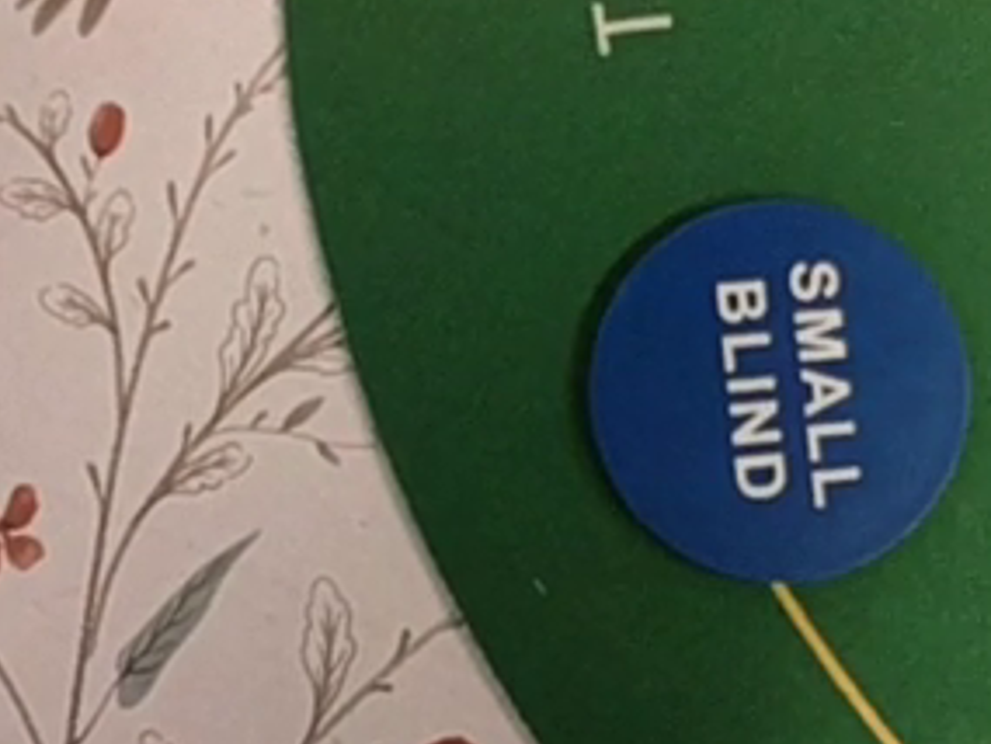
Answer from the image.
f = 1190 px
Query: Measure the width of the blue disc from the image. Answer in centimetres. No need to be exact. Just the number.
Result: 5
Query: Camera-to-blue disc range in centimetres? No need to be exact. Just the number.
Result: 15
